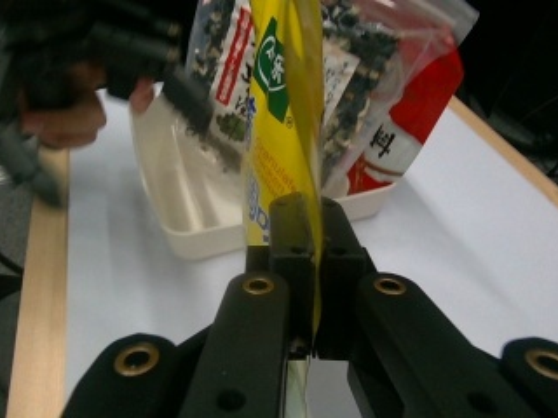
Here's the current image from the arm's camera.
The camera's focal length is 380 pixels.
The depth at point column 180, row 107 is 9 inches.
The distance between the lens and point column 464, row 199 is 16 inches.
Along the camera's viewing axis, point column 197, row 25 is 11 inches out.
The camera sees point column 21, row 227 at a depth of 43 inches.
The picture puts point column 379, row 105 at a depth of 10 inches.
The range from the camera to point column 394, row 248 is 14 inches.
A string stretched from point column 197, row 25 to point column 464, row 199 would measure 12 inches.
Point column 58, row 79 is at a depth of 8 inches.
